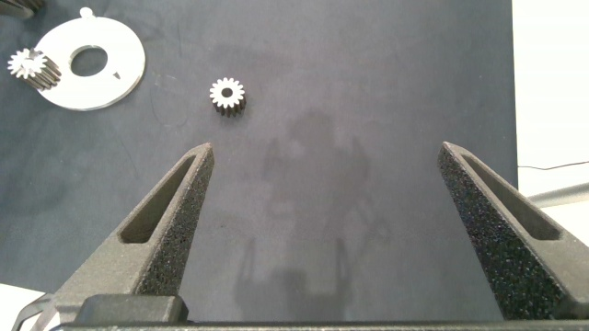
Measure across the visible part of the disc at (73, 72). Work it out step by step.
True size ≈ 13.9 cm
Edges: (42, 95), (133, 31)
Size in pixels = √((133 − 42)² + (95 − 31)²) = 111 px
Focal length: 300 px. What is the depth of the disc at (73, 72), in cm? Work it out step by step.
Distance = focal length × true size ÷ size in pixels = 300 × 13.9 ÷ 111 = 37.6 cm
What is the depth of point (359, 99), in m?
0.408
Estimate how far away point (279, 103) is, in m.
0.399
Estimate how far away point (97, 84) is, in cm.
37.9
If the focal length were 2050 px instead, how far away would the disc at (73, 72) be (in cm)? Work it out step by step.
Distance = focal length × true size ÷ size in pixels = 2050 × 13.9 ÷ 111 = 256.7 cm
